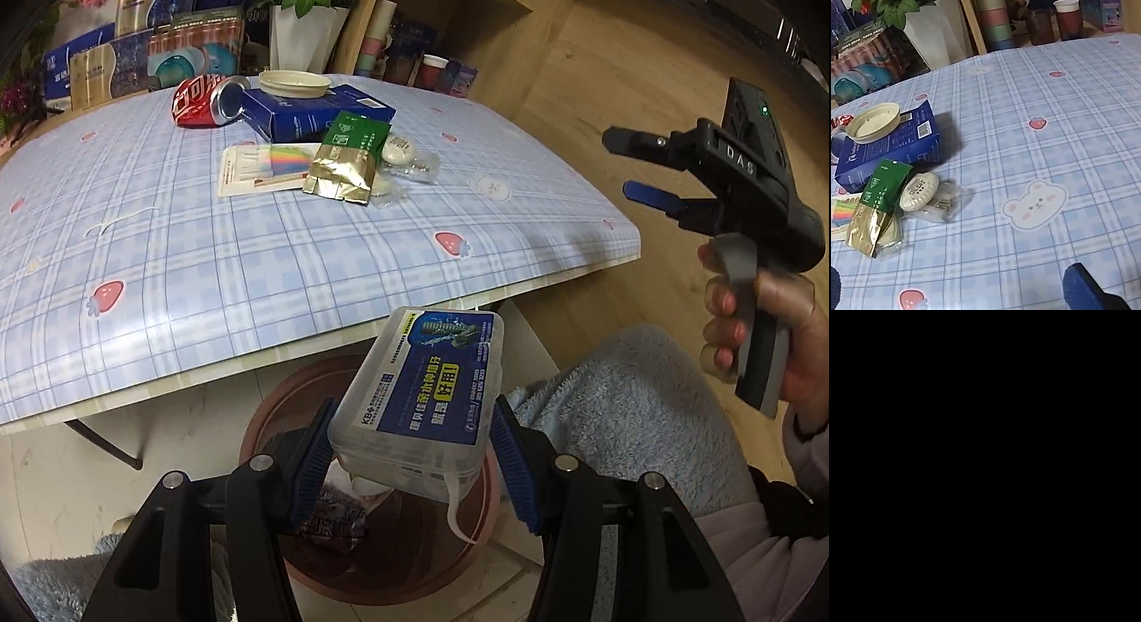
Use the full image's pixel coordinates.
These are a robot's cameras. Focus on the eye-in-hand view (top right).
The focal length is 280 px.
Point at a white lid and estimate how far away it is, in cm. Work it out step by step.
Position in the image: (874, 120)
Edge pixels: (849, 138), (899, 110)
Apparent span = √((899 - 849)² + (138 - 110)²) = 57 px
Physical span ≈ 9.0 cm
Depth = focal length × physical span / apparent span = 280 × 9.0 / 57 = 44.2 cm
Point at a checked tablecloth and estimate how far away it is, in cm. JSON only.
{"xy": [1110, 152], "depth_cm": 28.5}
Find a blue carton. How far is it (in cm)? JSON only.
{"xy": [894, 152], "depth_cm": 34.5}
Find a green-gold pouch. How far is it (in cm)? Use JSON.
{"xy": [880, 207], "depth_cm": 30.0}
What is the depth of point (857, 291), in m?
0.268
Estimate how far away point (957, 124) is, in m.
0.424
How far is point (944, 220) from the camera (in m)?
0.296
